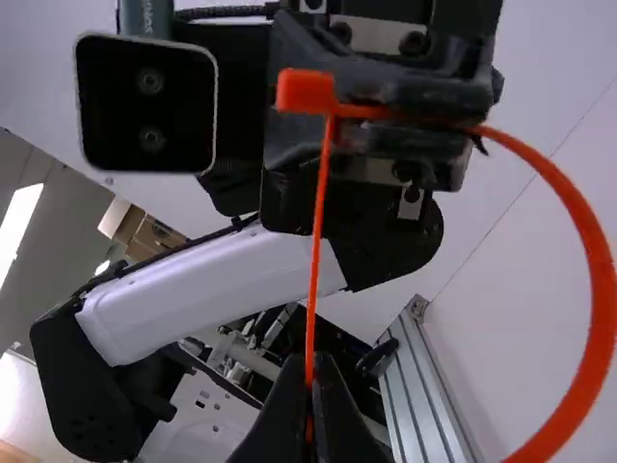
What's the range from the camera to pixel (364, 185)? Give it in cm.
14.8
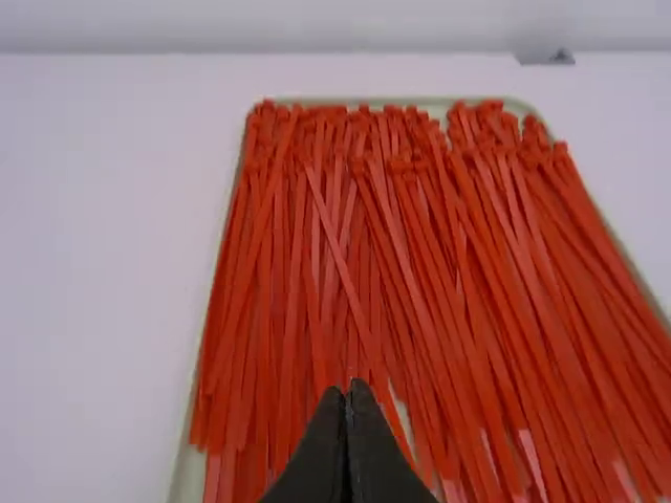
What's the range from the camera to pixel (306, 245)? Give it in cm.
26.5
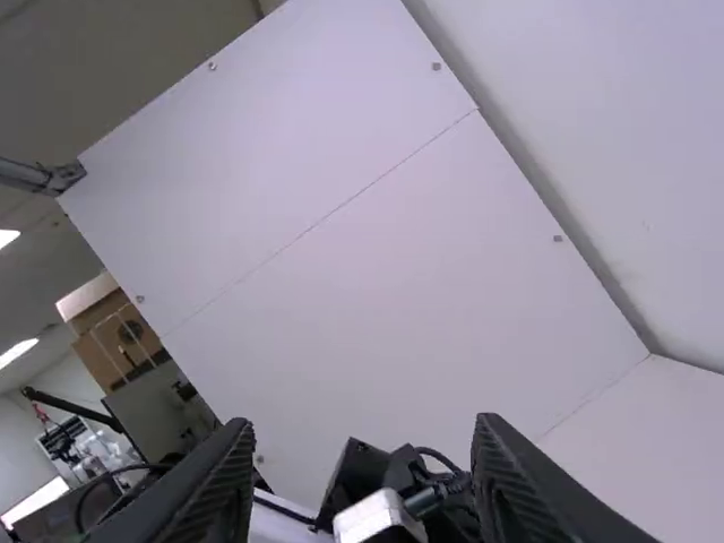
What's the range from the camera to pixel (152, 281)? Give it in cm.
85.6
